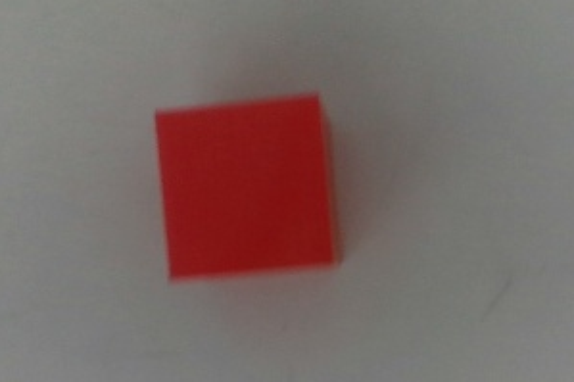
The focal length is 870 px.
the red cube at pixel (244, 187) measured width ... 5 centimetres
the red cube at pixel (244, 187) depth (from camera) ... 24 centimetres
